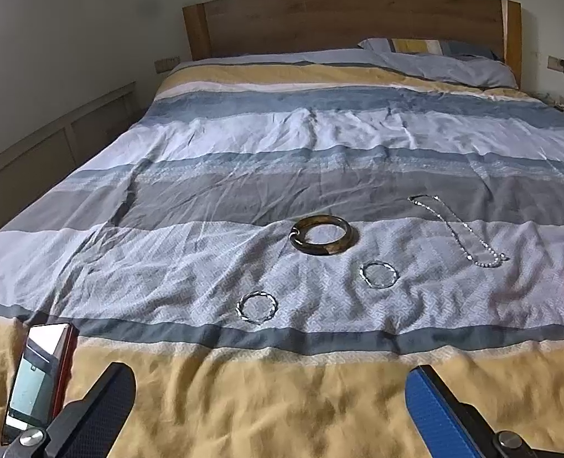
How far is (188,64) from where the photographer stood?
1.50 meters

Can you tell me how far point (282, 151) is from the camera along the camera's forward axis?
66.9cm

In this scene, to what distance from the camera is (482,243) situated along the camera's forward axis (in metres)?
0.38

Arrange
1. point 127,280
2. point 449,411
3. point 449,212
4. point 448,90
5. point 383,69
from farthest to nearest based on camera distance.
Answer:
1. point 383,69
2. point 448,90
3. point 449,212
4. point 127,280
5. point 449,411

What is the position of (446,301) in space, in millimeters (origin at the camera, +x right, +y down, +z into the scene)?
(163, 67, 304)

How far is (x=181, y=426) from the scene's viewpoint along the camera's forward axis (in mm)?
228

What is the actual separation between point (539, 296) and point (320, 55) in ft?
4.64

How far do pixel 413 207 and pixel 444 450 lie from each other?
0.41 meters

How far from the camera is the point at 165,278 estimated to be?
0.37 metres

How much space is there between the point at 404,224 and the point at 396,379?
0.23 metres

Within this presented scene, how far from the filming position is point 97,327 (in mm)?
321

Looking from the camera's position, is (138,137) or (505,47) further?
(505,47)

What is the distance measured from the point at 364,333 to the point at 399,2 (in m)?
1.80

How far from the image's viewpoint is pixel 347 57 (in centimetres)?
137.9

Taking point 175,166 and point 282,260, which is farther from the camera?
point 175,166

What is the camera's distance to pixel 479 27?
1380mm

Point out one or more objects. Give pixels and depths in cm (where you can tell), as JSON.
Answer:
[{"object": "silver chain necklace", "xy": [456, 231]}, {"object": "brown bangle", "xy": [322, 235]}, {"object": "wooden headboard", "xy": [346, 19], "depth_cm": 151.7}, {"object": "phone", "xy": [39, 381], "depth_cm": 26.6}]

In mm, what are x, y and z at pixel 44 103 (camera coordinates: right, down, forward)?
(-1076, -619, 1217)
